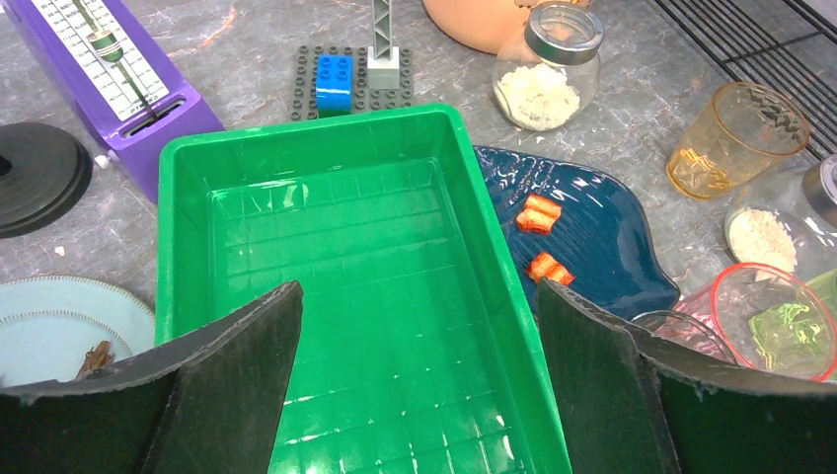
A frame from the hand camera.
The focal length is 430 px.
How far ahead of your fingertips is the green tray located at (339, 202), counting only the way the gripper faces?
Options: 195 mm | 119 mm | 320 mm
195 mm
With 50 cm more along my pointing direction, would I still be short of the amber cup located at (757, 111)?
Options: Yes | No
No
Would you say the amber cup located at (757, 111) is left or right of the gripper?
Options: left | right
right
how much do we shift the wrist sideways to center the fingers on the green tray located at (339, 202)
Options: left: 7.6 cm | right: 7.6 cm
left: 7.6 cm
